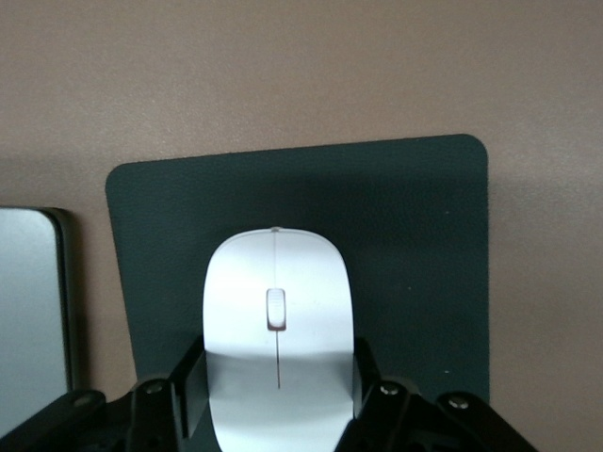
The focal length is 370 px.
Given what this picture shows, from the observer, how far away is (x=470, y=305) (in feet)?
0.538

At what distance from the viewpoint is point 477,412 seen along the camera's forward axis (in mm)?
101

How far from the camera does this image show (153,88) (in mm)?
148

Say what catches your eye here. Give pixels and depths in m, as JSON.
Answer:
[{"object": "mouse", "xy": [276, 283], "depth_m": 0.137}]

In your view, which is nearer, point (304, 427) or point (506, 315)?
point (304, 427)

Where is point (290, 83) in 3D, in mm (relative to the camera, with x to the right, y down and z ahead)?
(-6, -60, 149)

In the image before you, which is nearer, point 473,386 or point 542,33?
point 542,33

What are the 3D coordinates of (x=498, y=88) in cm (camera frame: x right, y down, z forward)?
(8.1, -6.0, 15.2)

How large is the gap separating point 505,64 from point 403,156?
5.6 cm

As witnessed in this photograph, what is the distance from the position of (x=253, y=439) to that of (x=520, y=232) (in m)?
0.143

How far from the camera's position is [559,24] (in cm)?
14.9

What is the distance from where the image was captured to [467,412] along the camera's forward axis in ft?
0.332

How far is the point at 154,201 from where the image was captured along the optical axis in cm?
15.4

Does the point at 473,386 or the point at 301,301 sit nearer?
the point at 301,301

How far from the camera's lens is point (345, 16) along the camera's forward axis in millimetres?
146

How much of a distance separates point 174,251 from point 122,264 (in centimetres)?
2.3

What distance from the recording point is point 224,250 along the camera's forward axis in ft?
0.446

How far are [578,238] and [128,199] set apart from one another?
0.647 feet
